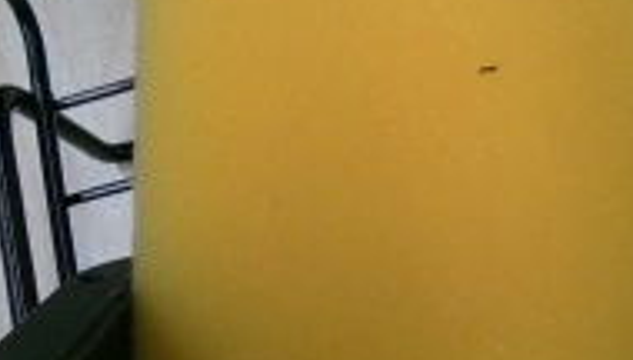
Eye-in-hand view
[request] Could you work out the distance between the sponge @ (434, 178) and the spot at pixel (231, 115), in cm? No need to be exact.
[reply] Approximately 2 centimetres
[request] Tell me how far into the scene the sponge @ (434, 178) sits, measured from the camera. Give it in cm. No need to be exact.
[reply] Approximately 7 centimetres
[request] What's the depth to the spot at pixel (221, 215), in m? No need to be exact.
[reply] Approximately 0.08 metres
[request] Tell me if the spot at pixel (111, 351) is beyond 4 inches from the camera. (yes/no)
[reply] No
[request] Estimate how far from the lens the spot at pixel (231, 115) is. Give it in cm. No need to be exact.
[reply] Approximately 8 centimetres
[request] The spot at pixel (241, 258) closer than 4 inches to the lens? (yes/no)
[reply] Yes
